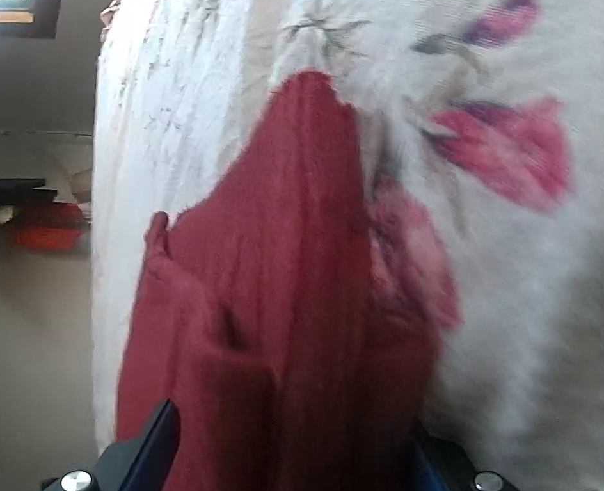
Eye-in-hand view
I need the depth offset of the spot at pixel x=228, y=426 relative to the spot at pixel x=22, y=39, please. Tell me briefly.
Approximately -1.42 m.
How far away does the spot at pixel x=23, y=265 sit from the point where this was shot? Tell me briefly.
Roughly 2.02 m from the viewpoint.
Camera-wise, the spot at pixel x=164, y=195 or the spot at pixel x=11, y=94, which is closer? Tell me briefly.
The spot at pixel x=164, y=195 is closer.
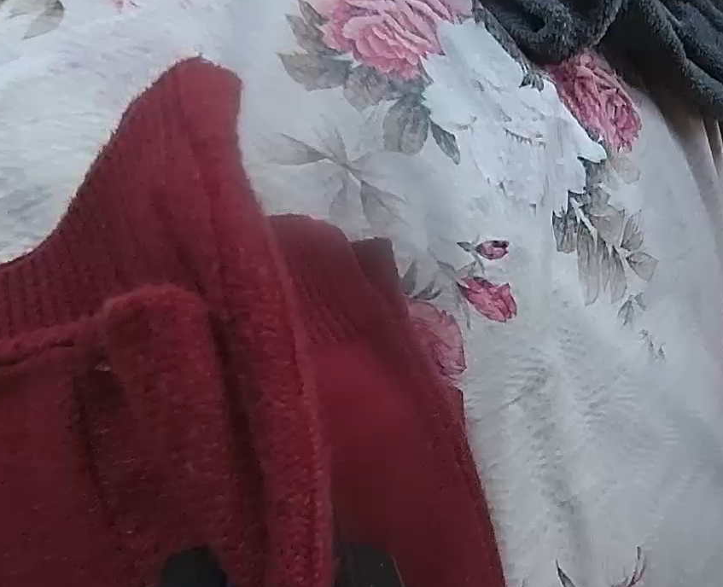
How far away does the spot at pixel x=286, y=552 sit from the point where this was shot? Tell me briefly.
Roughly 0.08 m from the viewpoint.
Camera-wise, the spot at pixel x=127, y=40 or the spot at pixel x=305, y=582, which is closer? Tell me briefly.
The spot at pixel x=305, y=582 is closer.
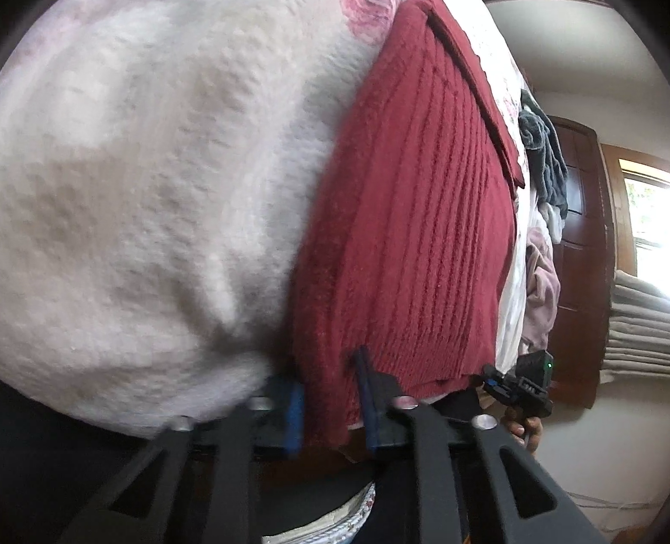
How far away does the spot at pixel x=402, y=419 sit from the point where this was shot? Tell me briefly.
Roughly 0.07 m from the viewpoint.
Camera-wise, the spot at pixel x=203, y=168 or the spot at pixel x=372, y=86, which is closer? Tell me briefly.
The spot at pixel x=203, y=168 is closer.
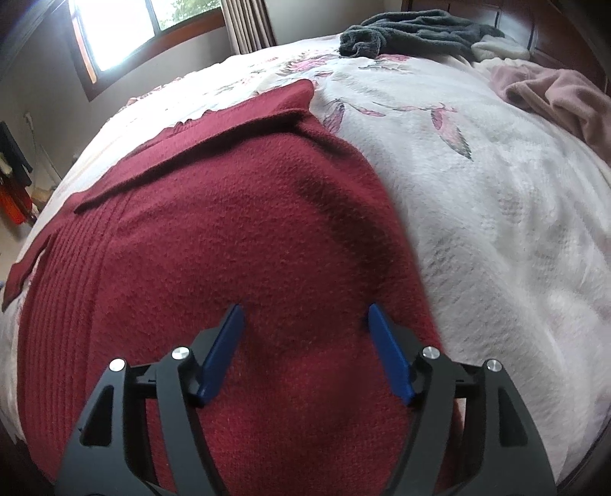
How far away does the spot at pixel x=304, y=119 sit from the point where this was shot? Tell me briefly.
Roughly 0.20 m from the viewpoint.
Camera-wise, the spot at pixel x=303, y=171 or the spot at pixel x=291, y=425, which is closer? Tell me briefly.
The spot at pixel x=291, y=425 is closer.
